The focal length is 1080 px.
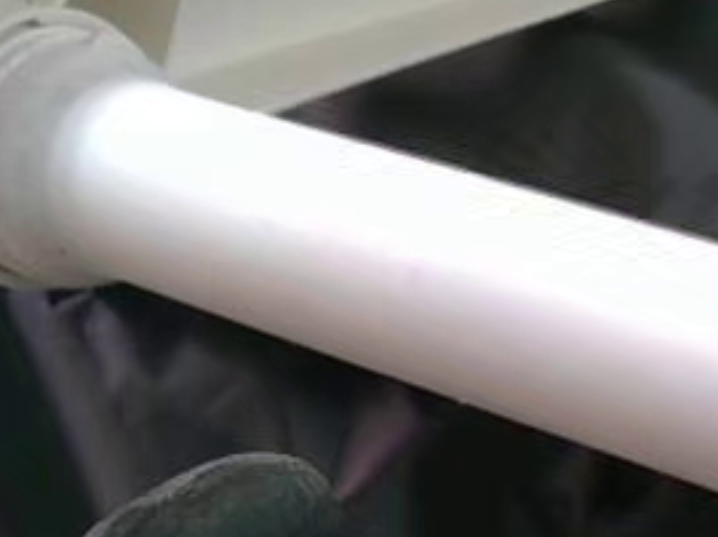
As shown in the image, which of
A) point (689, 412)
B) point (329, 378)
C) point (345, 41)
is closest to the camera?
point (689, 412)

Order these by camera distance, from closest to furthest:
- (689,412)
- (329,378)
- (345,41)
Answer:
(689,412) → (329,378) → (345,41)

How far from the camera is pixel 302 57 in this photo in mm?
258

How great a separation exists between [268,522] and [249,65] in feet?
0.56

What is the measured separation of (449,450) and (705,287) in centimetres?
5.9

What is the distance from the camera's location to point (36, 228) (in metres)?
0.19

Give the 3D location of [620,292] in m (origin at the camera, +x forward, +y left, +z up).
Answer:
(0.146, -0.036, -0.003)

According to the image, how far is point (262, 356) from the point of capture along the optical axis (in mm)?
200

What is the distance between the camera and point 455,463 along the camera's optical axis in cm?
18.2

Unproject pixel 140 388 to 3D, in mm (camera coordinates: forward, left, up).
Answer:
(215, 41, -23)

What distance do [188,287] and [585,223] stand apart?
0.218ft

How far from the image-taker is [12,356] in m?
0.23

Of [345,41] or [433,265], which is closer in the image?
[433,265]

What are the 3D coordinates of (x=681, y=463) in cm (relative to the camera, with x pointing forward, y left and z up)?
(14.3, -4.5, -2.7)

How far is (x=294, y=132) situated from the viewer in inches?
7.16

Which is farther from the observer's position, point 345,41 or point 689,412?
point 345,41

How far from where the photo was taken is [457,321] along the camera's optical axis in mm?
157

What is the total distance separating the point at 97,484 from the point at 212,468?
0.456 feet

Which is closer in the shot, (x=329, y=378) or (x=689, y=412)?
(x=689, y=412)

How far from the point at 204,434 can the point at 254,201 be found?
0.05m

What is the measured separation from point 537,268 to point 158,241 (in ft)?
0.21

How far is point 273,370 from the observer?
0.20 meters

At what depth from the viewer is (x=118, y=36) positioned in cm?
19.6
